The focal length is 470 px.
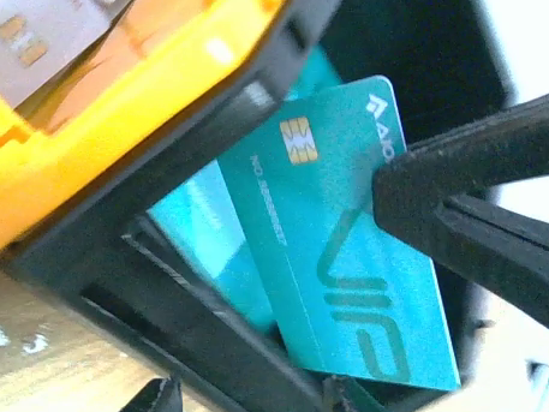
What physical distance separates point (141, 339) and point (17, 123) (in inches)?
2.26

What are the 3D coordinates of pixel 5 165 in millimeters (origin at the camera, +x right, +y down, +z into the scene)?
(-51, -8, 86)

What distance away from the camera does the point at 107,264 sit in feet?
0.334

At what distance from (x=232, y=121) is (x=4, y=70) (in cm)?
7.7

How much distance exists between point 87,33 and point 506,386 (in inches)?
17.01

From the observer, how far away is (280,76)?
93 mm

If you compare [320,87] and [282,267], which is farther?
[320,87]

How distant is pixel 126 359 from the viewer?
14.6 centimetres

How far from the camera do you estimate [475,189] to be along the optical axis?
9.2 centimetres

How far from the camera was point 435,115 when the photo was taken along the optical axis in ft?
0.746

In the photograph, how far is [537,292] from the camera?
0.097 meters

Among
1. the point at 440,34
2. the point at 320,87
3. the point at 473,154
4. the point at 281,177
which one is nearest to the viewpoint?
the point at 473,154

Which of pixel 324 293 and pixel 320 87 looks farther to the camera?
pixel 320 87

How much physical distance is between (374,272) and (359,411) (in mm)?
55

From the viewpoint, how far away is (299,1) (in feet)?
0.322

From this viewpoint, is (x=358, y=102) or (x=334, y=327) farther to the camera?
(x=334, y=327)

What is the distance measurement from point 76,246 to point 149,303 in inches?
0.97

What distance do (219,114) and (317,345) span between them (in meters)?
0.088

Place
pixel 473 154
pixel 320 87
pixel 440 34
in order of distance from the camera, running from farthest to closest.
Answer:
pixel 320 87 > pixel 440 34 > pixel 473 154

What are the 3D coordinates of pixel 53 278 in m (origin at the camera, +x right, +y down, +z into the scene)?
(-0.047, 0.015, 0.096)

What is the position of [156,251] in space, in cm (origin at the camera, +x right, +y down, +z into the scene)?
(-2.7, 1.1, 10.7)

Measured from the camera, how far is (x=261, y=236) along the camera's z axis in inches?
5.66

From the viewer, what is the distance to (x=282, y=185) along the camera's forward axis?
13.2 centimetres
